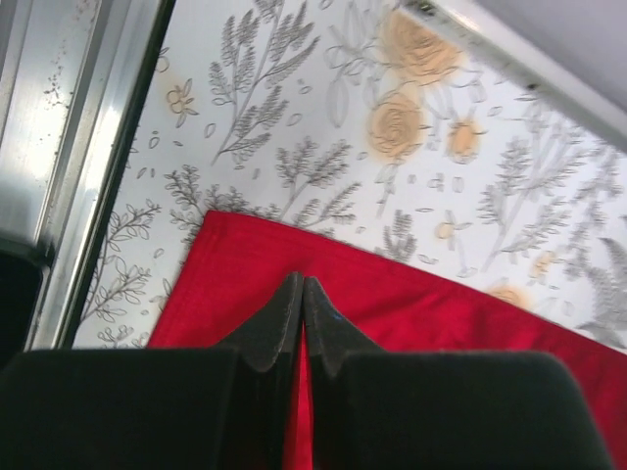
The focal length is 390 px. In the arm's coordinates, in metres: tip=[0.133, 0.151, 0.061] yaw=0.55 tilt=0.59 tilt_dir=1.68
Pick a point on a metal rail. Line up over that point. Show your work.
Metal rail: pixel (59, 147)
Where the gripper would land: (278, 246)
Gap right in the image ≈ -0.089 m
Gap up in the image ≈ 0.050 m
Image right, in the arm's axes = (cos(yaw), sin(yaw)) = (cos(0.55), sin(0.55)) = (0.853, 0.523)
Image up, in the arm's axes = (-sin(yaw), cos(yaw)) = (-0.523, 0.853)
Move = gap right × image right + gap up × image up = -0.089 × (0.853, 0.523) + 0.050 × (-0.523, 0.853) = (-0.102, -0.004) m
Goal = tip + move = (0.133, 0.151) + (-0.102, -0.004) = (0.031, 0.147) m
Distance to move = √((-0.102)² + (-0.004)²) = 0.102 m
Already lined up (within 0.02 m)? 0.102 ≥ 0.02, so no
